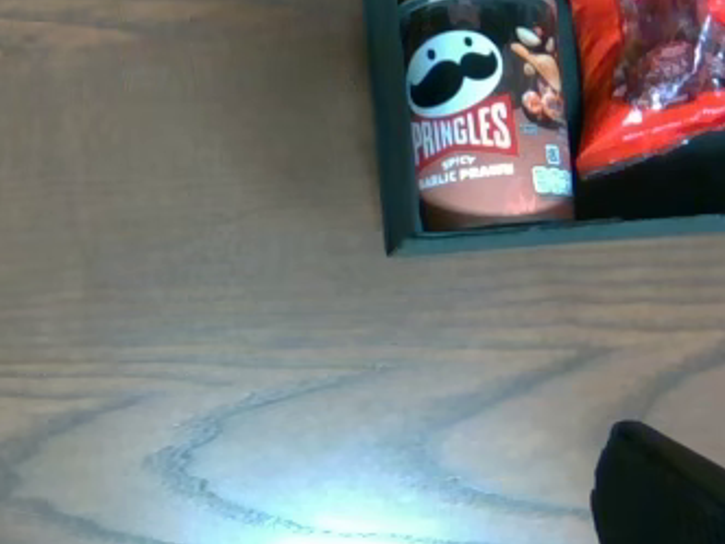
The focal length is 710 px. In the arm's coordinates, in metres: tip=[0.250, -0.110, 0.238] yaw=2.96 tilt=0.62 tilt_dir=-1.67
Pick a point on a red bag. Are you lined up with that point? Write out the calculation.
Red bag: at (682, 75)
Going straight down, the gripper lands at: (291, 359)
Error right in the picture ≈ 0.166 m
Error up in the picture ≈ 0.121 m
Picture right, in the arm's axes = (cos(yaw), sin(yaw)) = (cos(2.96), sin(2.96)) = (-0.984, 0.181)
Picture up, in the arm's axes = (-sin(yaw), cos(yaw)) = (-0.181, -0.984)
Move = error right × picture right + error up × picture up = 0.166 × (-0.984, 0.181) + 0.121 × (-0.181, -0.984) = (-0.185, -0.089) m
New position = tip + move = (0.250, -0.110) + (-0.185, -0.089) = (0.065, -0.199) m
Distance to move = √((-0.185)² + (-0.089)²) = 0.205 m
Lined up (within 0.02 m)? 0.205 ≥ 0.02, so no
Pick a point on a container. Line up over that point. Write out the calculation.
Container: at (483, 77)
Going straight down, the gripper lands at: (291, 359)
Error right in the picture ≈ 0.078 m
Error up in the picture ≈ 0.114 m
Picture right, in the arm's axes = (cos(yaw), sin(yaw)) = (cos(2.96), sin(2.96)) = (-0.984, 0.181)
Picture up, in the arm's axes = (-sin(yaw), cos(yaw)) = (-0.181, -0.984)
Move = error right × picture right + error up × picture up = 0.078 × (-0.984, 0.181) + 0.114 × (-0.181, -0.984) = (-0.097, -0.098) m
New position = tip + move = (0.250, -0.110) + (-0.097, -0.098) = (0.153, -0.208) m
Distance to move = √((-0.097)² + (-0.098)²) = 0.138 m
Already lined up (within 0.02 m)? 0.138 ≥ 0.02, so no
